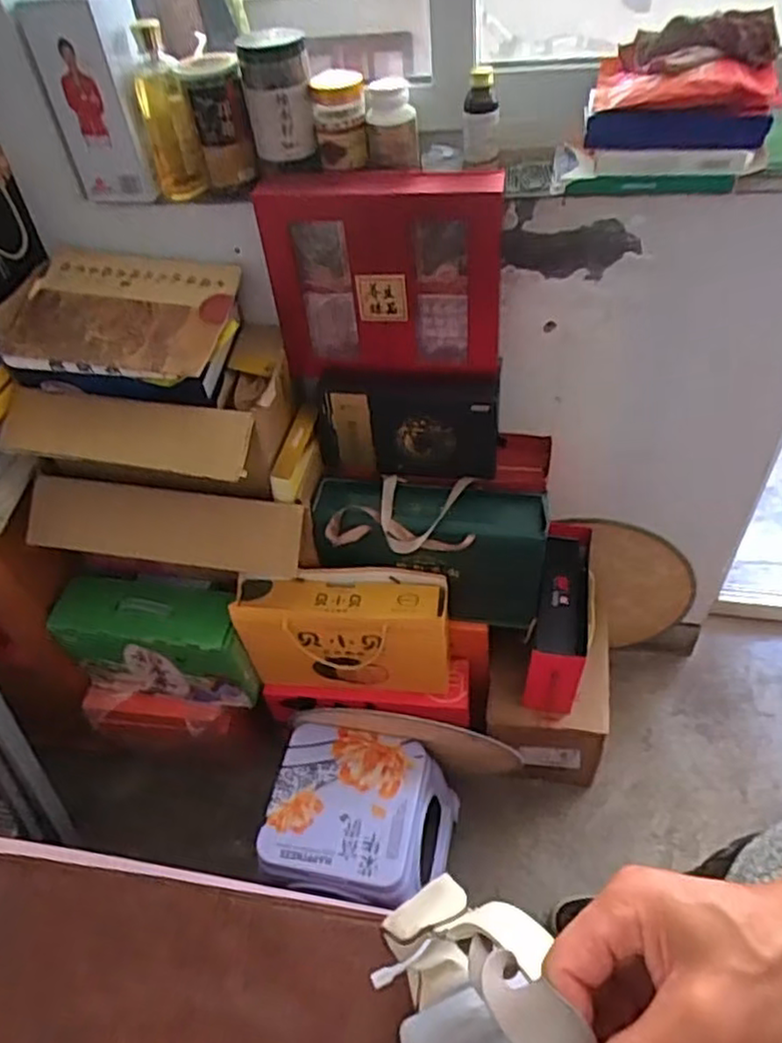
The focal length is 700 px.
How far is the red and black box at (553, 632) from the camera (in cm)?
129.3
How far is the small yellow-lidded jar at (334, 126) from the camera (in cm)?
92.1
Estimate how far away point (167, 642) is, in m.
1.21
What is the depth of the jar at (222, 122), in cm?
94.1
